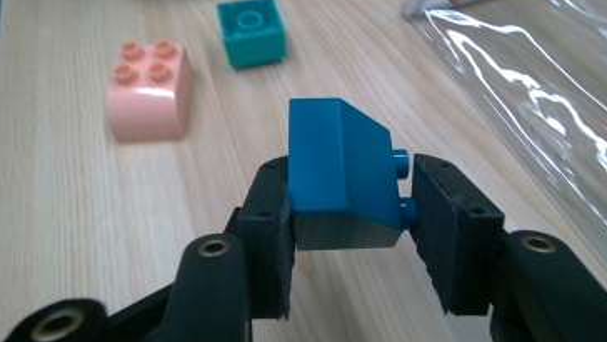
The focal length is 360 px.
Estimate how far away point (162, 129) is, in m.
0.170
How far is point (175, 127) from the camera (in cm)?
17.1
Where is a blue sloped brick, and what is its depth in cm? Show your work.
Position in the image: (339, 169)
Endpoints: (351, 105), (351, 247)
Size in the image = 247 - 105 = 142 px
Physical size ≈ 3.7 cm
Depth = focal length * physical size / size in the image = 360 * 3.7 / 142 = 9.4 cm
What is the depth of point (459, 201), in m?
0.075
